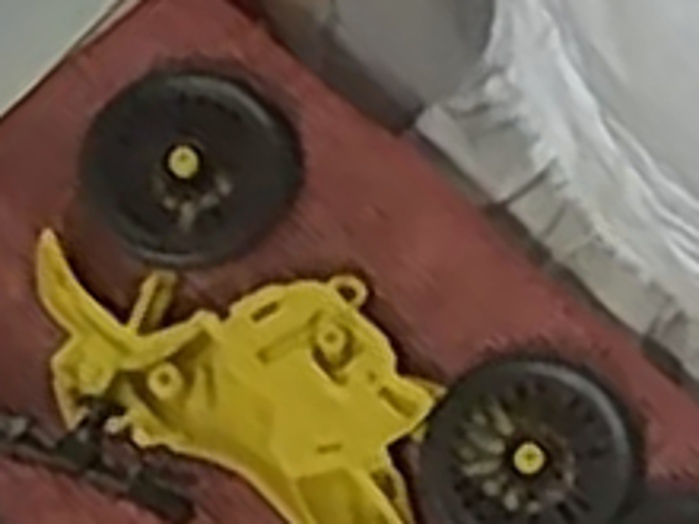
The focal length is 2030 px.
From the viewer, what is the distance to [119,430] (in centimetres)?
36.8

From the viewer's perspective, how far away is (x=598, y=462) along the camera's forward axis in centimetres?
35.7

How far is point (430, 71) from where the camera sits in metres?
0.524

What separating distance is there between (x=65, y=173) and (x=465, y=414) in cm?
8.9

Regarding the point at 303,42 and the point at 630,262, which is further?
the point at 303,42

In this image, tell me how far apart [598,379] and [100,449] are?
0.089 metres

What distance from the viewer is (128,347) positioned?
0.373 metres

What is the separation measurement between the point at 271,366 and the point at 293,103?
0.054 meters

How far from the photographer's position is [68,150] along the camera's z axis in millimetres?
390

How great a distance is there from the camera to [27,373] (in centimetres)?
38.0

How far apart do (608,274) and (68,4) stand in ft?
0.393

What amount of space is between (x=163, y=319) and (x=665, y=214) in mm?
93

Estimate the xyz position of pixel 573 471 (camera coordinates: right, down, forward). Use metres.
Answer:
(0.039, 0.037, 0.357)

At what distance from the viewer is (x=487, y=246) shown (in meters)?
0.376

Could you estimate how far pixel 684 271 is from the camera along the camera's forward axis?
0.382 m

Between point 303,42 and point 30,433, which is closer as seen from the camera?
point 30,433

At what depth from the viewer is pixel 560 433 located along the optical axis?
360 mm

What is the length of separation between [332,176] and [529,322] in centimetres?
4.7

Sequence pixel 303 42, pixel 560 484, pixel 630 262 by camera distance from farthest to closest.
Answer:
pixel 303 42 > pixel 630 262 > pixel 560 484

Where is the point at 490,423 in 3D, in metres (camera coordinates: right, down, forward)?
(0.025, 0.029, 0.362)

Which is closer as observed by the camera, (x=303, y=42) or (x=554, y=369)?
(x=554, y=369)

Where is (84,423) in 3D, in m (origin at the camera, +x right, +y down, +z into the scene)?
(-0.046, 0.029, 0.367)

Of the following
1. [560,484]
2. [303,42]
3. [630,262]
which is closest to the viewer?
[560,484]
